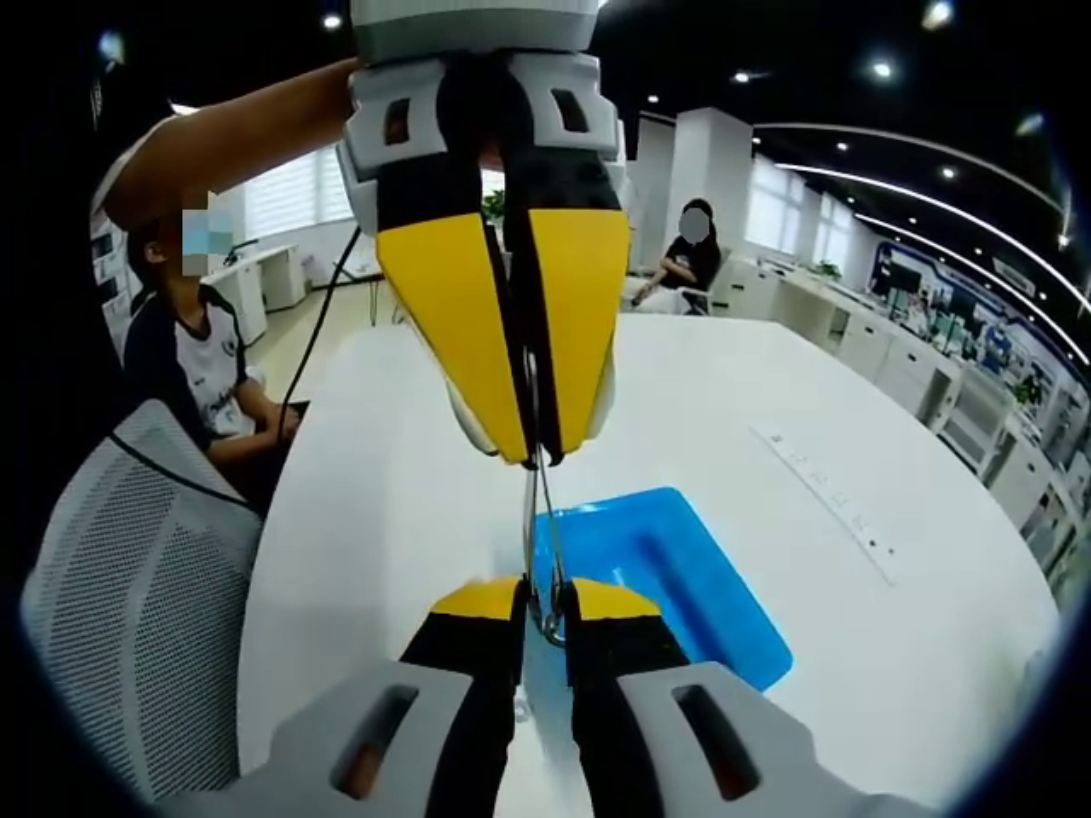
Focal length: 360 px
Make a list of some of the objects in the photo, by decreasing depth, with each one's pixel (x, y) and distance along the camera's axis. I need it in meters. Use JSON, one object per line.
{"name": "white cabinet", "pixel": [283, 282], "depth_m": 2.969}
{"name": "white cabinet", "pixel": [752, 292], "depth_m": 2.747}
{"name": "gray mesh chair", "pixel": [699, 300], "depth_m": 2.043}
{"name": "blue plastic tray", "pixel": [653, 544], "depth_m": 0.272}

